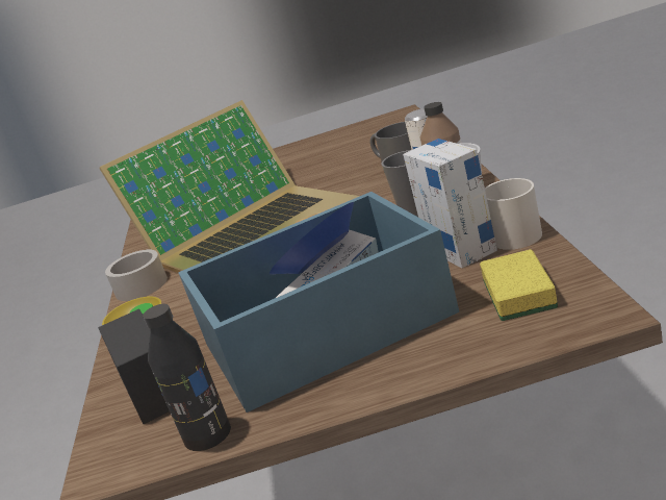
Q1. How far back from the lens is the box at (133, 363)? I need it in m. Number only.
A1. 0.95

Q2. Depth estimate for the plate at (315, 243), please. I need it in m. Number only.
A2. 0.98

Q3. Judging from the image, how far is the mug at (513, 214) from the plate at (315, 243)? I need it in m. Number only.
A3. 0.30

Q4. What's the camera depth reading for the mug at (513, 214)? I need it in m. Number only.
A4. 1.10

Q5. Which is farther out, point (200, 230) or point (409, 189)?
A5. point (200, 230)

